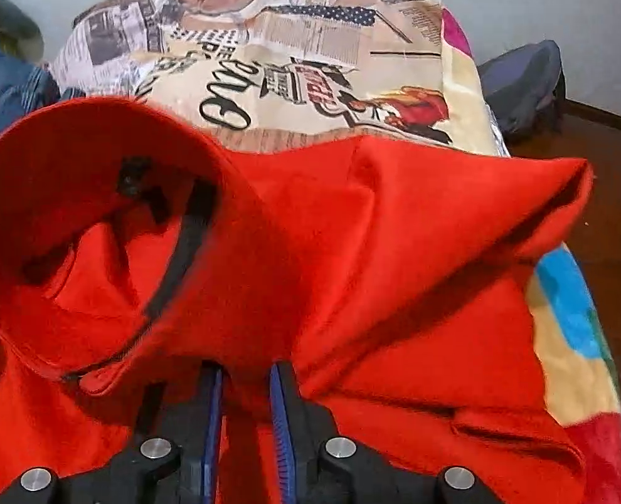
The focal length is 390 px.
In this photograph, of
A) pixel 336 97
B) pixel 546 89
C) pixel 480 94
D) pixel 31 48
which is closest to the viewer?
pixel 336 97

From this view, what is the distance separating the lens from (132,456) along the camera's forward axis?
66mm

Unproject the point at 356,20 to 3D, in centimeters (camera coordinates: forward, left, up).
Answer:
(59.0, -9.7, 40.3)

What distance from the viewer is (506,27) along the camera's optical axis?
1.206 meters

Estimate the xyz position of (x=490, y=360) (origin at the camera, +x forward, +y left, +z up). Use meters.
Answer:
(0.164, -0.087, -0.048)

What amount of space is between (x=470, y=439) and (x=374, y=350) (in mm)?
60

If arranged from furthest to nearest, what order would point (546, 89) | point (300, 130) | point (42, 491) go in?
point (546, 89)
point (300, 130)
point (42, 491)

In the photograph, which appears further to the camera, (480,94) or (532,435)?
(480,94)

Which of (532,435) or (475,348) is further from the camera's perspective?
(475,348)

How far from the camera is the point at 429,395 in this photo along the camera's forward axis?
0.153 meters

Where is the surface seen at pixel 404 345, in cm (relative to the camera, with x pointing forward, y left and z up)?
(16.5, -4.3, -4.0)

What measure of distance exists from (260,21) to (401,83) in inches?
10.20

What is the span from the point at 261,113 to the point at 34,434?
0.311 metres

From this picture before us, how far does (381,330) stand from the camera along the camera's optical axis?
16.3 cm

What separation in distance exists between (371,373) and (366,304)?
0.031m

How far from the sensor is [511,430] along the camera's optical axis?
141 mm

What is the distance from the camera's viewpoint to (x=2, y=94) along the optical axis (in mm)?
320

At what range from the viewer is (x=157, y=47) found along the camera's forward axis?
1.751ft

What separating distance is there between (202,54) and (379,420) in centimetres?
58.6

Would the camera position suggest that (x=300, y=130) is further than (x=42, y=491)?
Yes

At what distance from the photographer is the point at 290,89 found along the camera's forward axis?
43.6 centimetres

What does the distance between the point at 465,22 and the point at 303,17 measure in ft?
3.347

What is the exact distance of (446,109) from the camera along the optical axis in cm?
51.4
